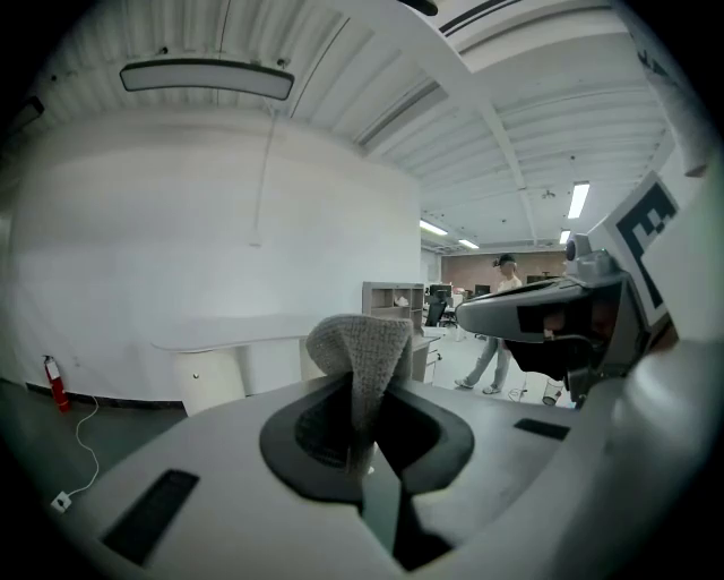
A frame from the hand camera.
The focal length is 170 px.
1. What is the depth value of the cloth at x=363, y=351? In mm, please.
91
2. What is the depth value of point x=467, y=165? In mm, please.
1756
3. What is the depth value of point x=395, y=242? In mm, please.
1968
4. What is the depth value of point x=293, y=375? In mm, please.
1360
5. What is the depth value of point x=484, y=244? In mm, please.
4704
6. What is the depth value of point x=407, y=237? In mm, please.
2098
